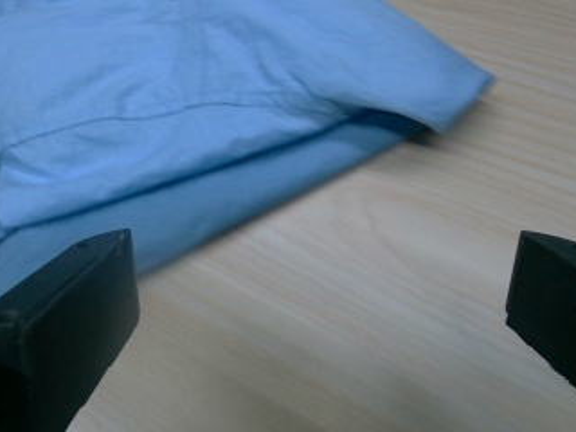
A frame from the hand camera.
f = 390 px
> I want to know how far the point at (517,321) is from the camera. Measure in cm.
About 8.4cm.
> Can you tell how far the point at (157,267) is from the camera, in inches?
About 5.6in.
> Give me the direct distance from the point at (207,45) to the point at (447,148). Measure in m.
About 0.120m.
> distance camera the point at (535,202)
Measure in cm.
About 15.3cm.
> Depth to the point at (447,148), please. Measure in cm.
About 16.8cm.
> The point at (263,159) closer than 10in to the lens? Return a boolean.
True
